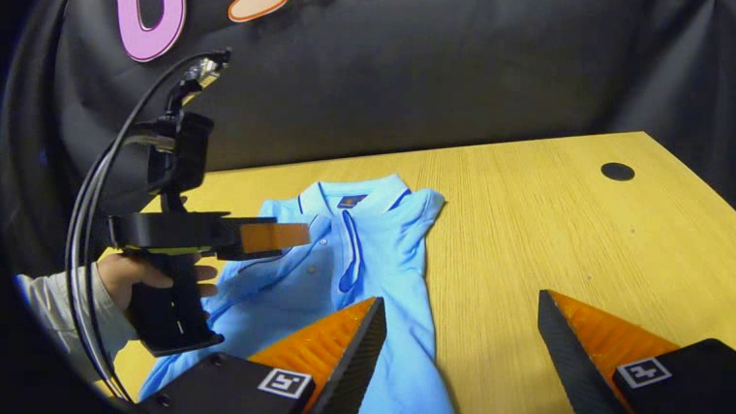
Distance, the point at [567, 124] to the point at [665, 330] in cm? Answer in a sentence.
A straight line from the point at [567, 124] to the point at [665, 330] would be 46.0 cm long.
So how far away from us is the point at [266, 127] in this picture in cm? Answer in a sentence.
Judging by eye, the point at [266, 127] is 56.3 cm from the camera.
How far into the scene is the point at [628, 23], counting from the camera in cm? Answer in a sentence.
The image puts the point at [628, 23] at a depth of 30.2 cm.
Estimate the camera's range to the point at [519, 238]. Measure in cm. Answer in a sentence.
The point at [519, 238] has a depth from the camera of 31.6 cm.
